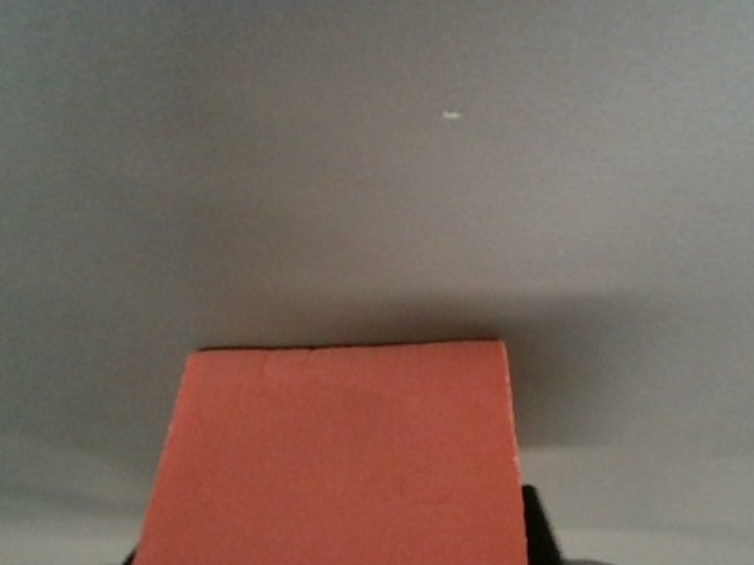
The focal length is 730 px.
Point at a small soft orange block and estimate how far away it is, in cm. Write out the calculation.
Pixel: (335, 521)
Edge pixels: (149, 512), (521, 499)
Span in pixels = √((521 - 149)² + (512 - 499)²) = 372 px
Physical span ≈ 6.4 cm
Distance = focal length × physical span / span in pixels = 730 × 6.4 / 372 = 12.6 cm
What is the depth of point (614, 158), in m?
0.120
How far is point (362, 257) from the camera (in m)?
0.137
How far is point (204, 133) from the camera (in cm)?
12.1
